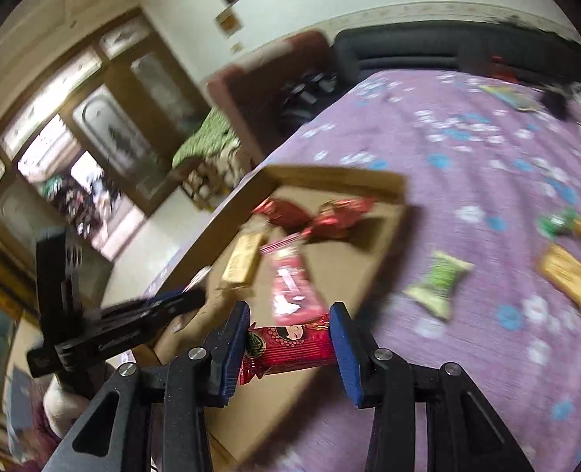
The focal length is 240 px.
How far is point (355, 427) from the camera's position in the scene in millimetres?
126

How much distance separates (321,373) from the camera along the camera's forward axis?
0.16 metres

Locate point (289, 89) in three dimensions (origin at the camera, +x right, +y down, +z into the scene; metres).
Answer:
(-0.001, -0.825, 1.177)

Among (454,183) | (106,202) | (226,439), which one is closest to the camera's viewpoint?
(226,439)

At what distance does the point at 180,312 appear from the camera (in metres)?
0.18

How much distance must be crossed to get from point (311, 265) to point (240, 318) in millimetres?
136

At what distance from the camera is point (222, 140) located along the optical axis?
1.76 meters

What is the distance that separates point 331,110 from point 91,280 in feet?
9.76

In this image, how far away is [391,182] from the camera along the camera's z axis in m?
0.22

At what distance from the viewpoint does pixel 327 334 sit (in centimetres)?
11.1

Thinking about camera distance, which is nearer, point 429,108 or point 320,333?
point 320,333

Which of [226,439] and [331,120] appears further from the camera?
[331,120]

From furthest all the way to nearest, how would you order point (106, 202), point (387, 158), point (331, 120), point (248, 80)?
point (106, 202) → point (248, 80) → point (331, 120) → point (387, 158)

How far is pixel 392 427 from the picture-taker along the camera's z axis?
4.3cm

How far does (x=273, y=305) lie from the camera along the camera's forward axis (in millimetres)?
220

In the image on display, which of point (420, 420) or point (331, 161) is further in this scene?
point (331, 161)

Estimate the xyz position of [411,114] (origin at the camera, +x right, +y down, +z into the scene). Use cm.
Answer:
(20.6, -20.9, 33.6)

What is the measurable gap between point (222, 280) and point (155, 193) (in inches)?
118.95

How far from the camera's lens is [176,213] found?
2.40m

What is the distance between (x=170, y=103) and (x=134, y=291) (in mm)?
2296

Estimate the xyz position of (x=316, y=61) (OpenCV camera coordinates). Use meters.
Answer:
(0.178, -1.178, 1.308)

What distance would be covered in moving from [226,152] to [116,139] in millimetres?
1760

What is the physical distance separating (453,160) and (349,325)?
0.852ft
